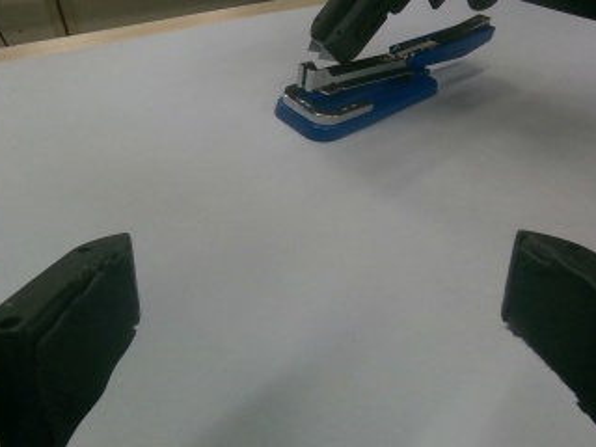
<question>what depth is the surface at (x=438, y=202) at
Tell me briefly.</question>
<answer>0.234 m, roughly.</answer>
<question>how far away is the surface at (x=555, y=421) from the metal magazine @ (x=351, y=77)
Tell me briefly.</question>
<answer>About 0.223 m.</answer>
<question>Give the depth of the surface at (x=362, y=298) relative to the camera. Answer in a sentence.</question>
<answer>It's about 0.181 m away.</answer>
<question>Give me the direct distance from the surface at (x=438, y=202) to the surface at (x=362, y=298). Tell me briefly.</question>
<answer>Straight line: 0.087 m.</answer>
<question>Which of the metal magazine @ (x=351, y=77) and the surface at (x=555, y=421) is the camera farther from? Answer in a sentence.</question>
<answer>The metal magazine @ (x=351, y=77) is further away.</answer>
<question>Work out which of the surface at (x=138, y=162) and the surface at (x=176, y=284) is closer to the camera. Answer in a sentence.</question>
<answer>The nearer one is the surface at (x=176, y=284).</answer>
